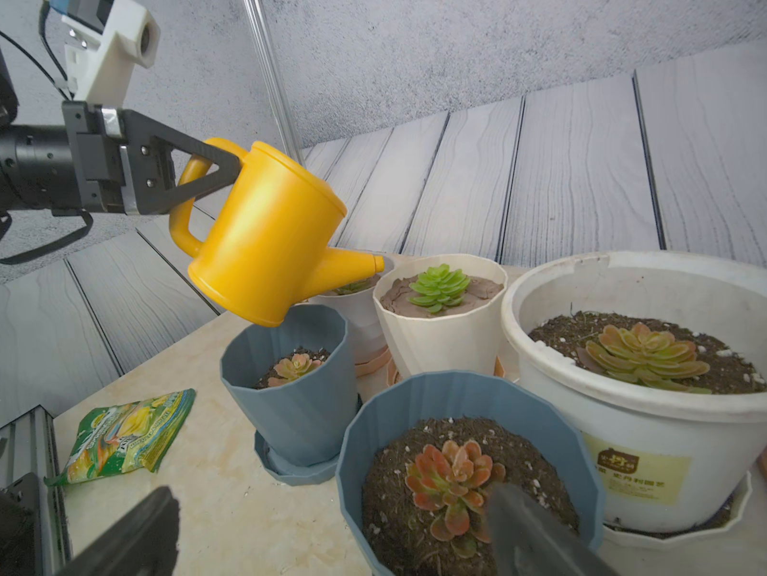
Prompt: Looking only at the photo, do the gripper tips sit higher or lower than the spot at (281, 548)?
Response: In the photo, the gripper tips appear higher than the spot at (281, 548).

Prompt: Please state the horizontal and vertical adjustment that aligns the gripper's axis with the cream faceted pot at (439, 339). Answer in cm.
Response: Shift 9.2 cm right and 6.9 cm down.

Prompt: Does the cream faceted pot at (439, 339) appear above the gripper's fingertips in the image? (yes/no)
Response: Yes.

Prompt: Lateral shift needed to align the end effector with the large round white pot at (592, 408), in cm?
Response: Should be 14.9 cm right.

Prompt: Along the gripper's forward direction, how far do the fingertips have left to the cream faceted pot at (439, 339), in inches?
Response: 7.5 in from the fingertips.

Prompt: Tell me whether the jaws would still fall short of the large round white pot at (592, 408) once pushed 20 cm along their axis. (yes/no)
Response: no

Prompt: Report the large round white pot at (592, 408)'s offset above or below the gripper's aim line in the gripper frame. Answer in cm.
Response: Move 4.5 cm down.

